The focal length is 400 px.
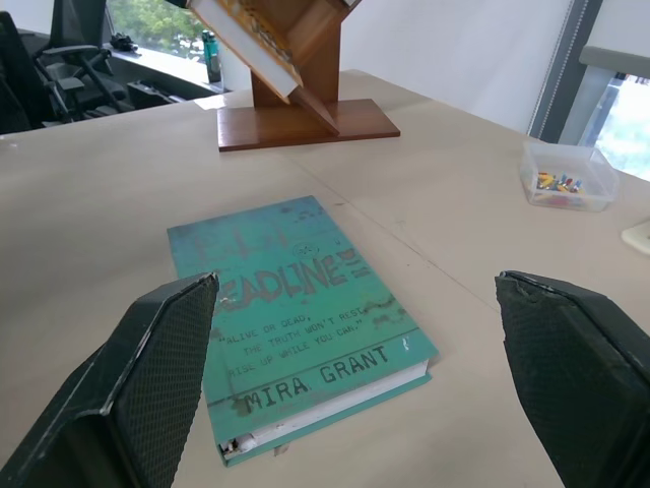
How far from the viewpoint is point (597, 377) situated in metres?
0.064

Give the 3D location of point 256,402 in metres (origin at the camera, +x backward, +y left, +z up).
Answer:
(-0.271, 0.043, -0.107)

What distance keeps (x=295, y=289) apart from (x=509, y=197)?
13.13 inches

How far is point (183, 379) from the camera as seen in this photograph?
78 mm

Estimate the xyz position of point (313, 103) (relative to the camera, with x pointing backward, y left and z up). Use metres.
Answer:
(-0.667, 0.011, 0.234)

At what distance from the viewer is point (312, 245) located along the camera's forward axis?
1.321ft

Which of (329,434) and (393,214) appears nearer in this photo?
(329,434)

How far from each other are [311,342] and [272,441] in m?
0.075

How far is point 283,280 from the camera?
0.363 meters

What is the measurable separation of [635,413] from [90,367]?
0.085 metres

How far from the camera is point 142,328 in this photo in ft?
0.228

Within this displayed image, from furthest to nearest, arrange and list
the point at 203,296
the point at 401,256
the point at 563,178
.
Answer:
1. the point at 563,178
2. the point at 401,256
3. the point at 203,296

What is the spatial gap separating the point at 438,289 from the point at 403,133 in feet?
1.259

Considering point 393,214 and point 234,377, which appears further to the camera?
point 393,214

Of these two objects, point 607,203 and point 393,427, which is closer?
point 393,427

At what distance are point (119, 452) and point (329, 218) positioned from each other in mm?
387

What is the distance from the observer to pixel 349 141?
0.661 m

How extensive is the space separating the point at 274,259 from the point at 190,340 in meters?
0.302

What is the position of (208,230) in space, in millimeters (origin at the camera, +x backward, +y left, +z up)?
(-424, 117, 14)

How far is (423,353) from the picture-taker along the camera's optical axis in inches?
11.90

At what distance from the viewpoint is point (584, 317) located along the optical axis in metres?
0.071

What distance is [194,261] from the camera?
38.4cm

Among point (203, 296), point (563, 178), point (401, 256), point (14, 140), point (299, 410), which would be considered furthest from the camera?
point (14, 140)
